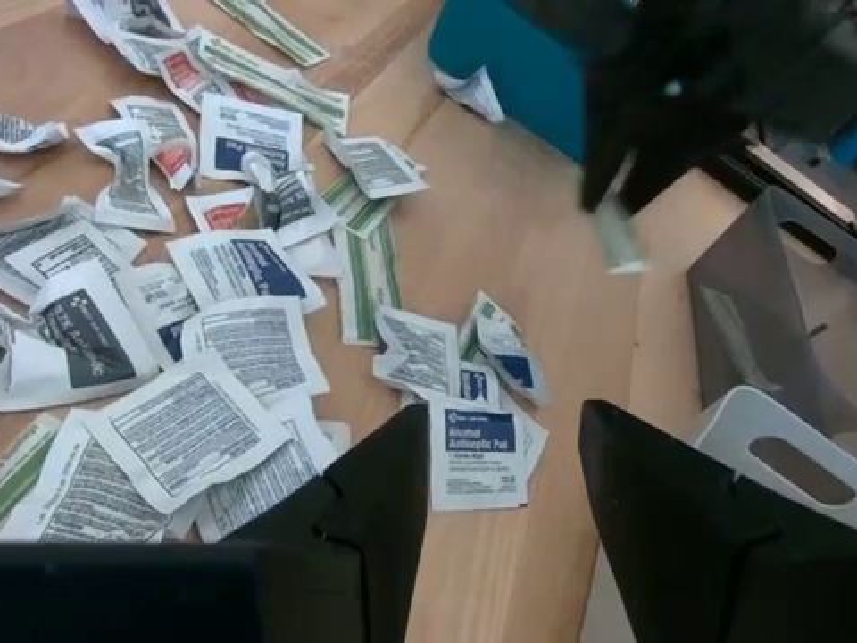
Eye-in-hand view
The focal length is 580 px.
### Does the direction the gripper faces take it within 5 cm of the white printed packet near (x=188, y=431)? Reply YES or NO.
NO

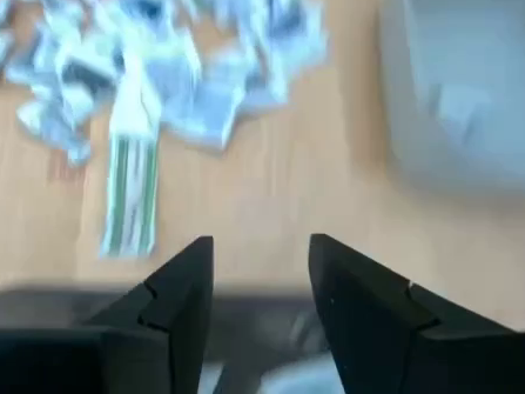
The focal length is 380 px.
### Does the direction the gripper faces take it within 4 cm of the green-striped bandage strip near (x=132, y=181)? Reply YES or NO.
NO

